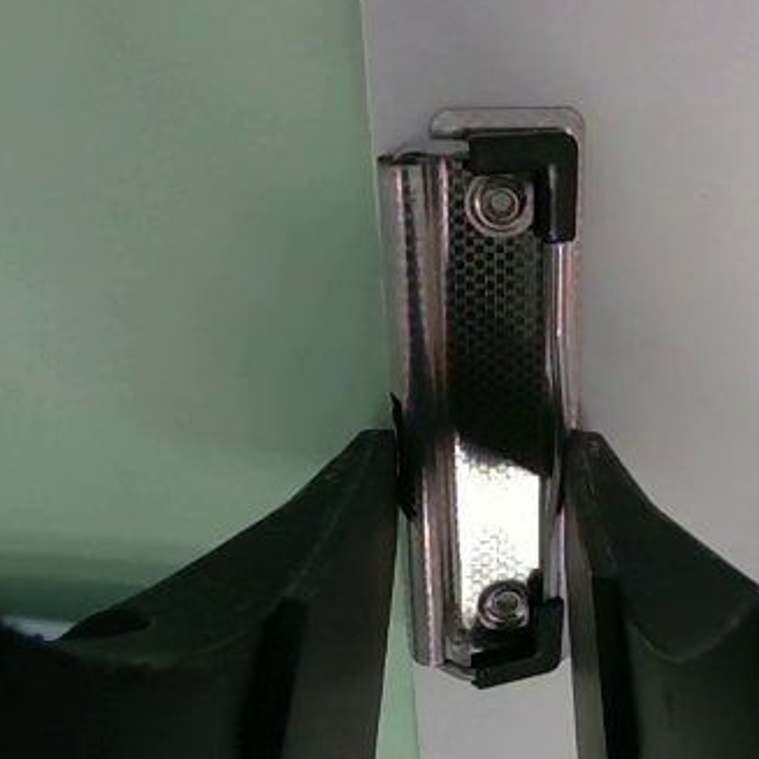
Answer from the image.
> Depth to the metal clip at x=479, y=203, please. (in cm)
12.7 cm
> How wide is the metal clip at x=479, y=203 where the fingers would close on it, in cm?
2.7 cm
